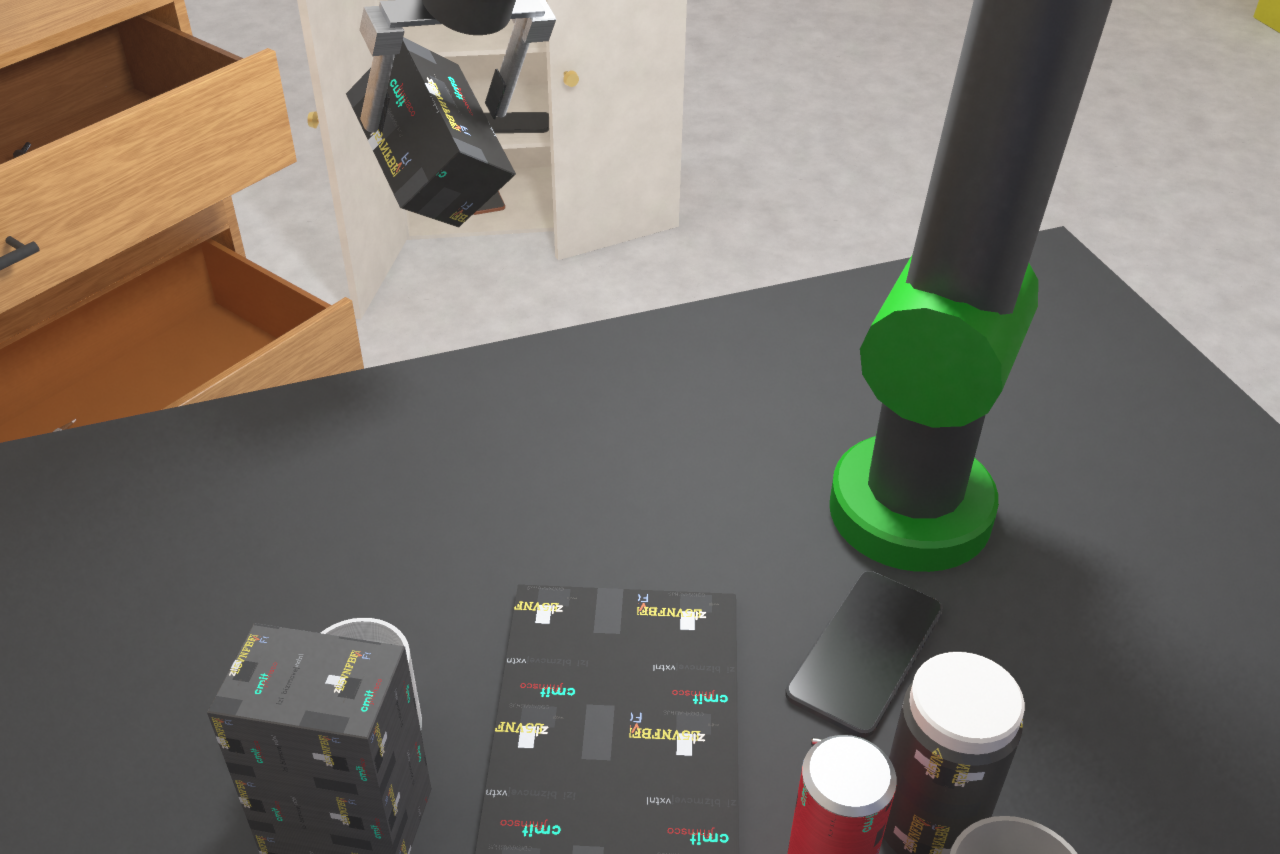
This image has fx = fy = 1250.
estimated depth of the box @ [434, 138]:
97.3 cm
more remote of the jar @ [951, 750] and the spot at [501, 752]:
The spot at [501, 752]
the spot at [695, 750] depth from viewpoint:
85.9 cm
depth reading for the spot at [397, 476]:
106.9 cm
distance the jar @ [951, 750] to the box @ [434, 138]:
58.9 cm
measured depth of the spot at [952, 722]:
71.8 cm
